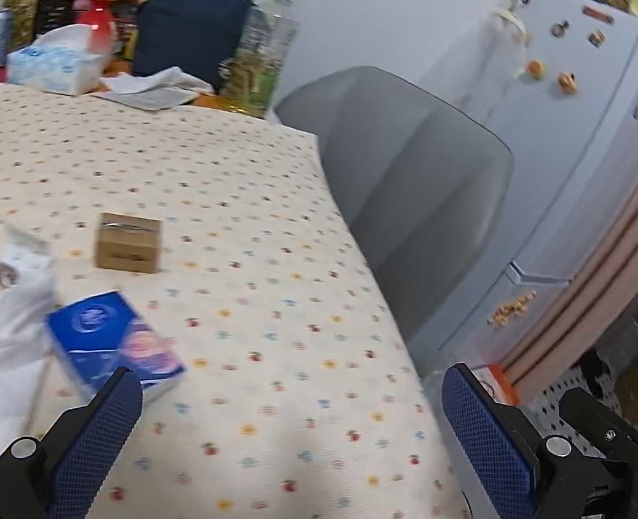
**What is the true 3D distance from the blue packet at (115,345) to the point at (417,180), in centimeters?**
Around 58.3 centimeters, point to point.

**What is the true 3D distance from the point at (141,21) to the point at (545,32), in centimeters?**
Around 110.1 centimeters, point to point.

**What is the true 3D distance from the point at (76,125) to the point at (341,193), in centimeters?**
Around 48.9 centimeters, point to point.

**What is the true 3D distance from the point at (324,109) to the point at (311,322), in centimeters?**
Around 53.5 centimeters, point to point.

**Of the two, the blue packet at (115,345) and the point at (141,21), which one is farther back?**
The point at (141,21) sits farther back.

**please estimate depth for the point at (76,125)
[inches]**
About 14.4 inches from the camera.

